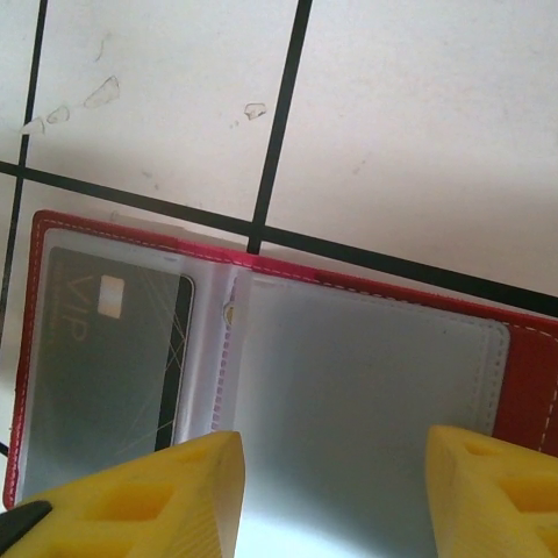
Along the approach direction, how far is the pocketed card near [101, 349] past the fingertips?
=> 3.9 centimeters
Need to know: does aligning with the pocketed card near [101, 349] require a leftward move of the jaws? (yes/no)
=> yes
